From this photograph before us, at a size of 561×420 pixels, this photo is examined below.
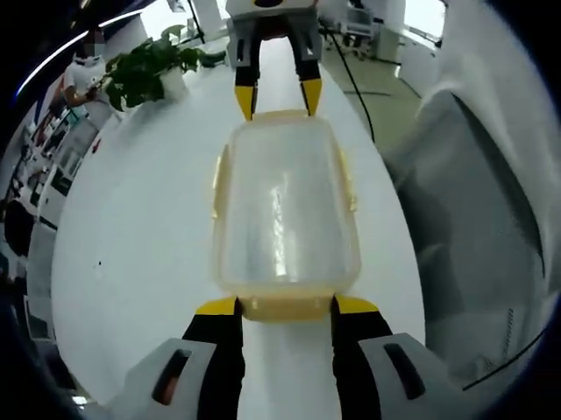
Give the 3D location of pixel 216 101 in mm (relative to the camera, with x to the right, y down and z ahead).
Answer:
(-186, -296, 414)

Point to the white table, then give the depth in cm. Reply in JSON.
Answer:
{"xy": [131, 262], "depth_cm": 23.8}

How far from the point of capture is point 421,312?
17.2cm

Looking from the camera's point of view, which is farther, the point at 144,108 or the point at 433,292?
the point at 144,108

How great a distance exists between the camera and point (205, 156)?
0.320m

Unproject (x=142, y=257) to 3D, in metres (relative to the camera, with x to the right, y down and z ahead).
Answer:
(-0.244, 0.080, 0.242)

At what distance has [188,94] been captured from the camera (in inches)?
18.48

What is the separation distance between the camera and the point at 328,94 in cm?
37.7

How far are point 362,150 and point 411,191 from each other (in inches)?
4.35

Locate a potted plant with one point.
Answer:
(145,74)

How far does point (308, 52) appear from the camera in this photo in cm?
13.9

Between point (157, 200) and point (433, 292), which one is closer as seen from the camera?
point (433, 292)

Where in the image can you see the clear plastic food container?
[285, 210]

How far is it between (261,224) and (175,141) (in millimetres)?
334

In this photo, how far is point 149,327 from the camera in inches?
7.43

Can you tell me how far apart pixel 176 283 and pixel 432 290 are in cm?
37.6

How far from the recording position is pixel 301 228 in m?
0.191

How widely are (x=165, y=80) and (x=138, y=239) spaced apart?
488mm

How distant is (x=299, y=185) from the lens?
0.676 feet

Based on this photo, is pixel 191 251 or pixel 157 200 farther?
pixel 157 200
